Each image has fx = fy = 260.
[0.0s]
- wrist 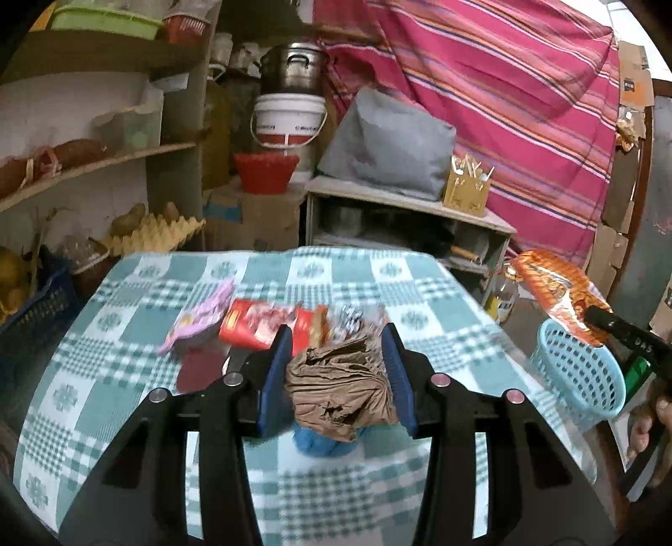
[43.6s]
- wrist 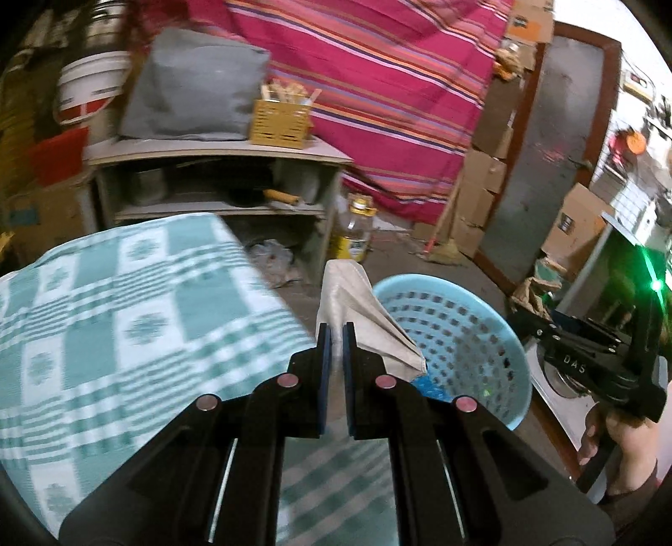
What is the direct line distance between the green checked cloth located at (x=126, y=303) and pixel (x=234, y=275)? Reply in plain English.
A straight line from the green checked cloth located at (x=126, y=303) to pixel (x=234, y=275) would be 14.6 cm long.
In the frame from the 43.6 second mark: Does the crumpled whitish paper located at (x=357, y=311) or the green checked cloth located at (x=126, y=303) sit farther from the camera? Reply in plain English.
As for the crumpled whitish paper located at (x=357, y=311) and the green checked cloth located at (x=126, y=303), the farther away is the green checked cloth.
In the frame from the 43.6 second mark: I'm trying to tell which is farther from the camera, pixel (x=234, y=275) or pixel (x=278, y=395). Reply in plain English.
From the camera's viewpoint, the farther of pixel (x=234, y=275) and pixel (x=278, y=395) is pixel (x=234, y=275).
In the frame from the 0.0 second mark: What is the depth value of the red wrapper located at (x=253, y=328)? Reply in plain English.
The estimated depth of the red wrapper located at (x=253, y=328) from the camera is 24.9 cm.
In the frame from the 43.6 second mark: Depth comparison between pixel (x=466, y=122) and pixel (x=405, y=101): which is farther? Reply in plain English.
Of pixel (x=466, y=122) and pixel (x=405, y=101), the one sitting further away is pixel (x=466, y=122).
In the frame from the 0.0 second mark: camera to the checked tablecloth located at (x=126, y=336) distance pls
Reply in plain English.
The checked tablecloth located at (x=126, y=336) sits 26.8 cm from the camera.
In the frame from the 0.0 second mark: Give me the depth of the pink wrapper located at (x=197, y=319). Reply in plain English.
The camera is separated from the pink wrapper located at (x=197, y=319) by 25.3 cm.
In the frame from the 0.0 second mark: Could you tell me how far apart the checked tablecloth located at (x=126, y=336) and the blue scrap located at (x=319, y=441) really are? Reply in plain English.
The distance from the checked tablecloth located at (x=126, y=336) to the blue scrap located at (x=319, y=441) is 29.9 cm.
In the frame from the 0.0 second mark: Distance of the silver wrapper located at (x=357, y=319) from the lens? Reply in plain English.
The silver wrapper located at (x=357, y=319) lies at roughly 32.8 cm from the camera.
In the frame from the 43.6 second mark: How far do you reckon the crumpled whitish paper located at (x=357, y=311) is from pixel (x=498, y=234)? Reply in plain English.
The Euclidean distance from the crumpled whitish paper located at (x=357, y=311) to pixel (x=498, y=234) measures 167.6 cm.
